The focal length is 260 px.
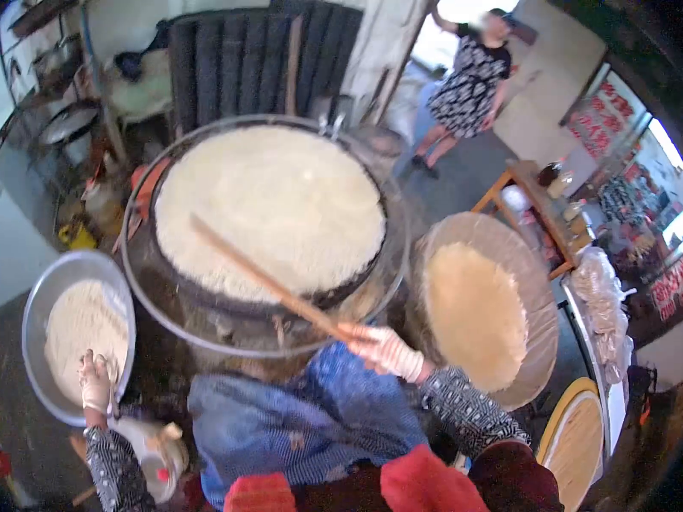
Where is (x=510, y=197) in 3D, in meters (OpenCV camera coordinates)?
(0.777, -0.264, 0.997)

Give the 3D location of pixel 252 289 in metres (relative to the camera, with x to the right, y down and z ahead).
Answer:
(-0.179, 0.068, 0.506)

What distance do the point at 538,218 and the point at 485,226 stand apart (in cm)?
29.9

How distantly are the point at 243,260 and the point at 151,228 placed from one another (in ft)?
0.84

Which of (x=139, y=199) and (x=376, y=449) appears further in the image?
(x=139, y=199)

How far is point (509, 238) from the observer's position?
0.98 m

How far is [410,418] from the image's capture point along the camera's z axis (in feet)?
1.53

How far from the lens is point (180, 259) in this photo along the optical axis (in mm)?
485

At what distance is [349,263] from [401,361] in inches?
10.19

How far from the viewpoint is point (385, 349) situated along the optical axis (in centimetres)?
41.5

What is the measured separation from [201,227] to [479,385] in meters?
1.04

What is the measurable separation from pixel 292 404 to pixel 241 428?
15.1 centimetres

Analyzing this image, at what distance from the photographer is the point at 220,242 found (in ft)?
1.71

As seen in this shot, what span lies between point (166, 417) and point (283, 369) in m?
0.47

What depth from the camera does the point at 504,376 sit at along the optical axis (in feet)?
2.67

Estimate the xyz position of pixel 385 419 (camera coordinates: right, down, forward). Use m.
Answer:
(0.097, 0.339, 0.463)

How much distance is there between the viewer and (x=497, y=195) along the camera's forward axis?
103.4cm

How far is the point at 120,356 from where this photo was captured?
0.53m

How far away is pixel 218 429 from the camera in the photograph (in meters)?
0.40
